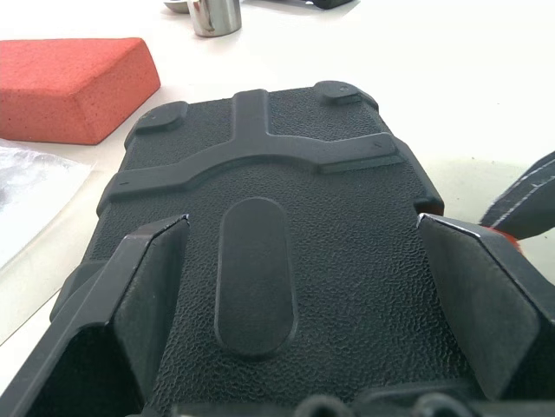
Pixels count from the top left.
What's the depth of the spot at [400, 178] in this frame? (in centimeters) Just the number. 12.8
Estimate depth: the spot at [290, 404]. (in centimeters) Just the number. 7.6
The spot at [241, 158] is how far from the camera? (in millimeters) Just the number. 140
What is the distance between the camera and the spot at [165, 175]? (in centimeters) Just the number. 13.5
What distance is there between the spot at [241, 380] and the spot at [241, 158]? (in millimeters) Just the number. 86
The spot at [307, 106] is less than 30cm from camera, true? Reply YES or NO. YES.
